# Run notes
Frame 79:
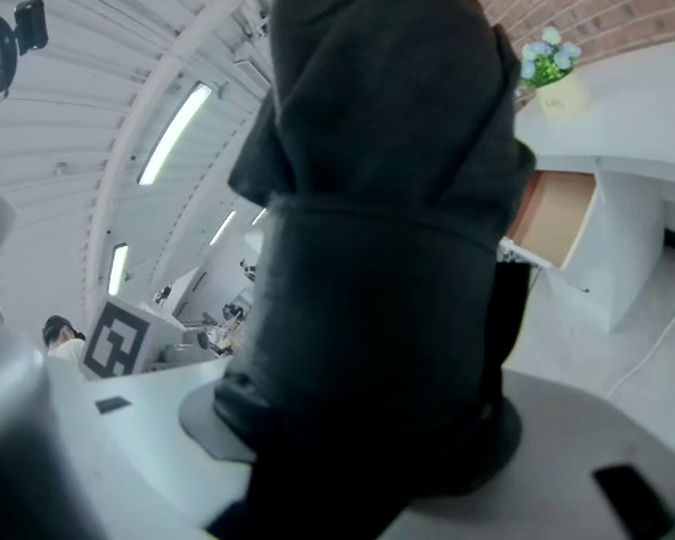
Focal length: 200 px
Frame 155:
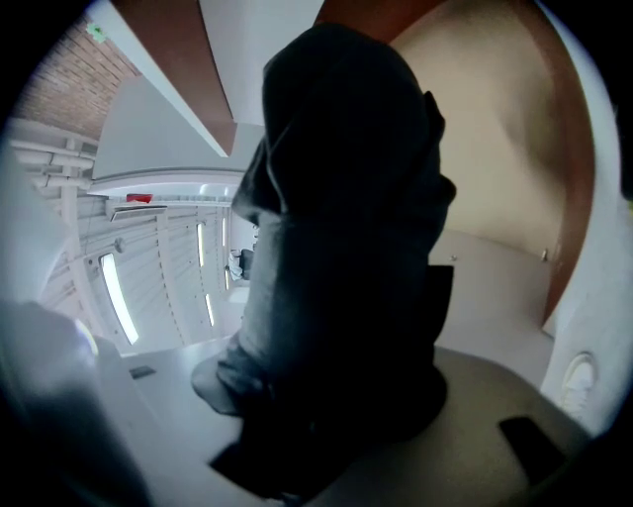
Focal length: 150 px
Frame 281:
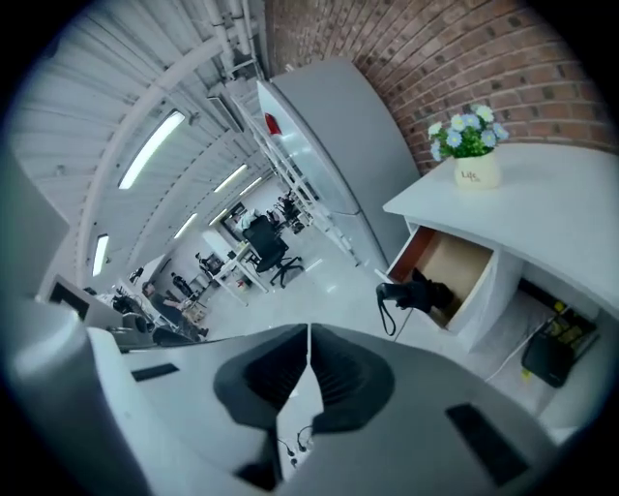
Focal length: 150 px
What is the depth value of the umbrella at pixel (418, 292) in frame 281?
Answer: Estimated at 0.9 feet.
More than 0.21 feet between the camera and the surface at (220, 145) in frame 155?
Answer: yes
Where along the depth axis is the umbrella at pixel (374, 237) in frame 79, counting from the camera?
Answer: That's 0.2 feet.
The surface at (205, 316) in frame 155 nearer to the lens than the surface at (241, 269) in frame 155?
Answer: no
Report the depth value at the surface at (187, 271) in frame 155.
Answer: Its depth is about 10.4 feet.
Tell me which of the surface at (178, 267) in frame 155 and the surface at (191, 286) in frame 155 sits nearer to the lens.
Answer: The surface at (178, 267) in frame 155.
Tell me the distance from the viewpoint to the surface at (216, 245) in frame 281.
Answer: 12.3 feet.
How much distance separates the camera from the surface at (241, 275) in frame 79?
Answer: Roughly 19.1 feet from the viewpoint.
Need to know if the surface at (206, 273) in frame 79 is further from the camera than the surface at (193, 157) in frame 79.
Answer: yes
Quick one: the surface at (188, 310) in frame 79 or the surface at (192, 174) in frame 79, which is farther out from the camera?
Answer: The surface at (188, 310) in frame 79 is further.
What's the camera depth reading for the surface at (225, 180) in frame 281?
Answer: 11.3 feet from the camera.
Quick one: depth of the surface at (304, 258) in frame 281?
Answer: Somewhere near 8.2 feet.
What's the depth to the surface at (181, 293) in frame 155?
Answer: 9.4 feet, roughly.
